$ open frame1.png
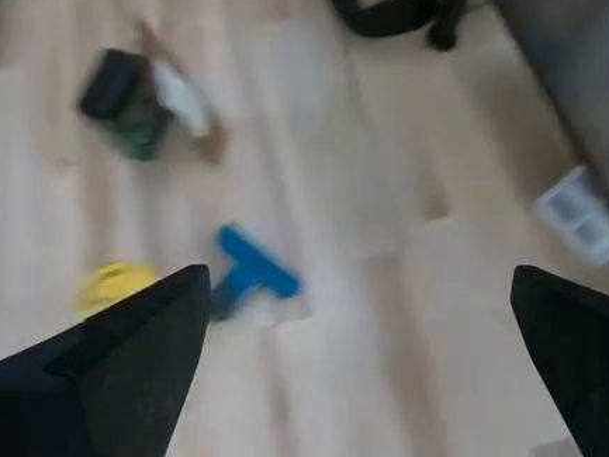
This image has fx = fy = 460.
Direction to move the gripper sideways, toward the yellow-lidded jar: left.
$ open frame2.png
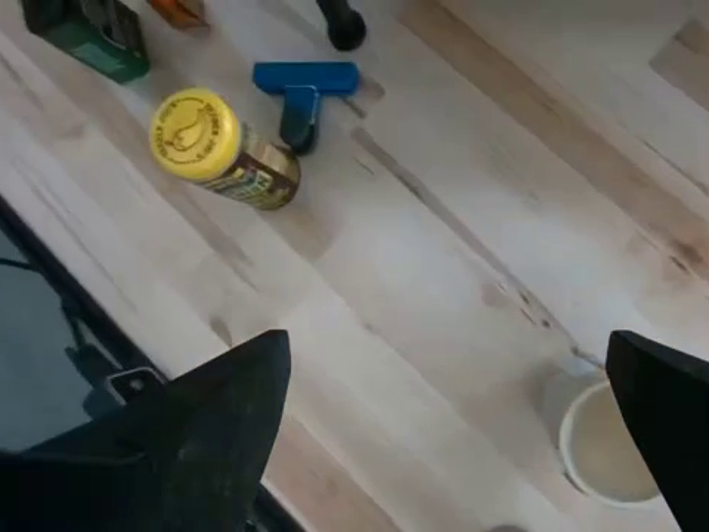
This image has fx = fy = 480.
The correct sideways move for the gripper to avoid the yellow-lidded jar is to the right.
